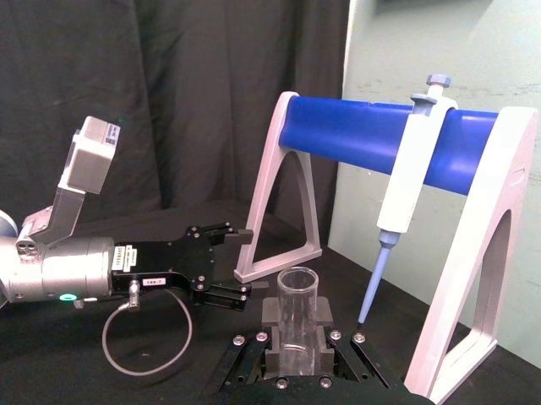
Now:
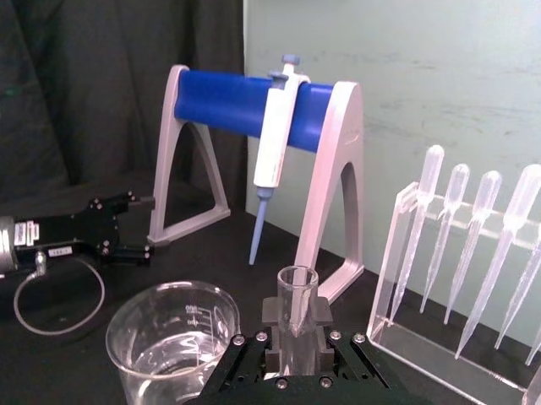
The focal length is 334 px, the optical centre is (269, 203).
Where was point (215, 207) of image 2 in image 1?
[305, 245]
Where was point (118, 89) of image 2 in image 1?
[217, 117]
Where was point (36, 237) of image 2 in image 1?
[133, 263]
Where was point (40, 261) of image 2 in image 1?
[134, 291]
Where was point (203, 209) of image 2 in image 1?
[292, 246]
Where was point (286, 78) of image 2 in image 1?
[434, 101]
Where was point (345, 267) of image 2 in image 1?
[471, 341]
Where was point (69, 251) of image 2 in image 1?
[163, 281]
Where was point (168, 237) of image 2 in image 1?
[256, 273]
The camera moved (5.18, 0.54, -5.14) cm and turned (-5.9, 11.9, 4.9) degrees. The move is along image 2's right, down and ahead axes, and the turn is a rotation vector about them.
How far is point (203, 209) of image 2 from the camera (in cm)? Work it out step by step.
Match in image 1: (292, 246)
Lens distortion: small
Corrected for the turn = (292, 246) rotated by (5.9, -11.9, -4.9) degrees = (225, 212)
Disparity in x = 225 − 203 = 22 px
Pixels from centre = 225 − 269 = -44 px
Depth = (focal length × move right − pixels from centre × move ahead) / disparity = (334 × 5.18 − (-44) × (-5.14)) / 22 = (1730.12 − 226.16) / 22 = 1503.96 / 22 = 68.4 cm
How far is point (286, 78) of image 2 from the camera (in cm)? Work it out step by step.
Match in image 1: (434, 101)
Lens distortion: small
Corrected for the turn = (434, 101) rotated by (5.9, -11.9, -4.9) degrees = (349, 61)
Disparity in x = 349 − 286 = 63 px
Pixels from centre = 349 − 269 = 80 px
Depth = (focal length × move right − pixels from centre × move ahead) / disparity = (334 × 5.18 − 80 × (-5.14)) / 63 = (1730.12 − (-411.2)) / 63 = 2141.32 / 63 = 34.0 cm
